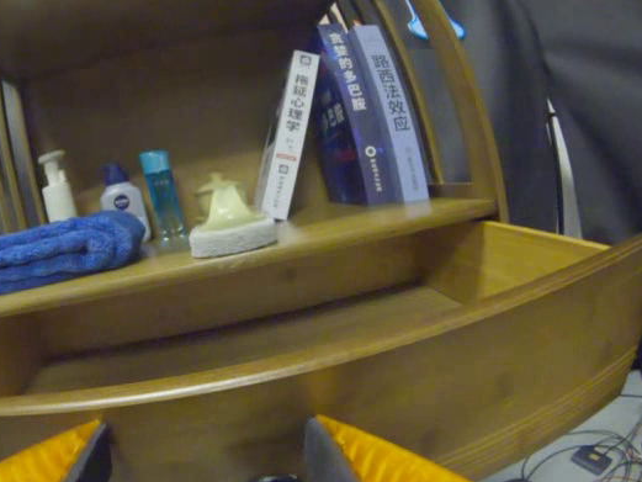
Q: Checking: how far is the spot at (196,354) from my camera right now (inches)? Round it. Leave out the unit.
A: 15
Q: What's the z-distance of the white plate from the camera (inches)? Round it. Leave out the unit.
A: No white plate in view
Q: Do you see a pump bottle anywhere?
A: Yes
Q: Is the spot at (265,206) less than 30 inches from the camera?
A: Yes
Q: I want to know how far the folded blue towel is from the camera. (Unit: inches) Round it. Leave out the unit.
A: 12
